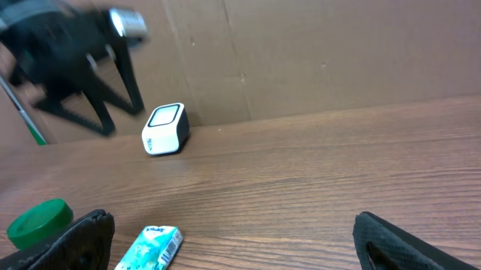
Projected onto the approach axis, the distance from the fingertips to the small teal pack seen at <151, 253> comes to 5.2 in.
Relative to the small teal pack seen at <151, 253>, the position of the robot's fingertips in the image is higher.
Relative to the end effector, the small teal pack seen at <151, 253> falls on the left.
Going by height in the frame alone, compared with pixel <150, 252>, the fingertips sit higher.
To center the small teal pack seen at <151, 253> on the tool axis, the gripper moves 4.2 in left and 7.2 in down.
